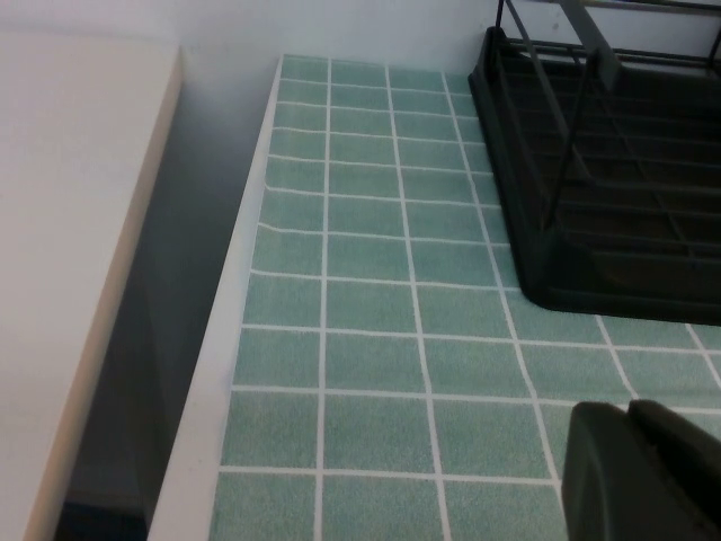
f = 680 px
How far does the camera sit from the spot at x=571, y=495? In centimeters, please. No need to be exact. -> 11 centimeters
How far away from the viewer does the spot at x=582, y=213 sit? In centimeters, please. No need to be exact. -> 44 centimeters
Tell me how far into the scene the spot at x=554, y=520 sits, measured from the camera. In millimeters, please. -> 288 millimeters
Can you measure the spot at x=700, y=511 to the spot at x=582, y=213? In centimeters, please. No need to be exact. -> 38 centimeters
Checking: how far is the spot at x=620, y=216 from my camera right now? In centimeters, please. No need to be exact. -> 44 centimeters
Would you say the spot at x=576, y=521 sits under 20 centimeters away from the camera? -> yes
